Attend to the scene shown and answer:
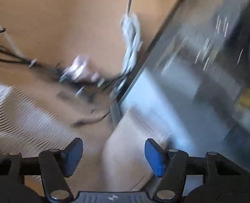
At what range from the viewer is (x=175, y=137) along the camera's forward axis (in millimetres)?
207

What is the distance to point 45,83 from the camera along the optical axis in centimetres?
34.0

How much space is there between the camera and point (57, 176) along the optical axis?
0.221 feet

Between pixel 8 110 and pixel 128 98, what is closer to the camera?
pixel 8 110

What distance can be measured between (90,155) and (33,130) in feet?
0.31

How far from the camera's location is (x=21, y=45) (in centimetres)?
34.5

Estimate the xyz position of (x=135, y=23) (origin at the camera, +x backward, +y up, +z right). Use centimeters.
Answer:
(-34.4, 15.7, 2.2)

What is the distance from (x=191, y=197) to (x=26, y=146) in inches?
7.51

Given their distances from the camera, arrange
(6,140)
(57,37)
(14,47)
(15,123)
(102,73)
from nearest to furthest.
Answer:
(6,140) → (15,123) → (14,47) → (57,37) → (102,73)

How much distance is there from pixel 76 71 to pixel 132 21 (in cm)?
15.8

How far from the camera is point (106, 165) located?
0.24 m

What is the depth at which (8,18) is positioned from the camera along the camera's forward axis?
0.31 metres

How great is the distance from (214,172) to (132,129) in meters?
0.16

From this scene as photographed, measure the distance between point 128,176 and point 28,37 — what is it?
0.35 metres

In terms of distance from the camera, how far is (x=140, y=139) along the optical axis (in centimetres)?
21.5

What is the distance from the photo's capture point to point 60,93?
34.5 centimetres

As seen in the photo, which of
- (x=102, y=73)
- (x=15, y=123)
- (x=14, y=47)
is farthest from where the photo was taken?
(x=102, y=73)

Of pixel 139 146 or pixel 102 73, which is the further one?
pixel 102 73

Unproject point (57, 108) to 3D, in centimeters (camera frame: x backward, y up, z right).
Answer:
(-30.9, -1.3, -12.1)

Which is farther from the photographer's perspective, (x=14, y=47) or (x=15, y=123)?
(x=14, y=47)

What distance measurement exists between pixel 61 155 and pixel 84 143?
0.631 ft

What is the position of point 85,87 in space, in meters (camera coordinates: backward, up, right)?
(-0.389, 0.031, -0.085)

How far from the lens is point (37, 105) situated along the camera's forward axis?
27.2cm
